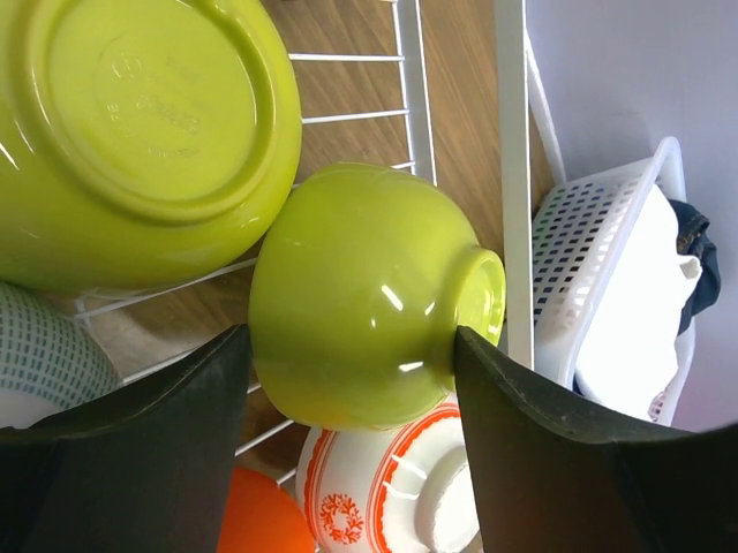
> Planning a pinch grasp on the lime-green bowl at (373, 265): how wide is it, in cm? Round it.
9cm or so.
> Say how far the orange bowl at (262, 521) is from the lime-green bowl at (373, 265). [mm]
About 111mm apart.
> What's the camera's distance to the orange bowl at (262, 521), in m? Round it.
Estimated at 0.17m.
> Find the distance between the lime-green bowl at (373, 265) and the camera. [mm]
Approximately 139mm.
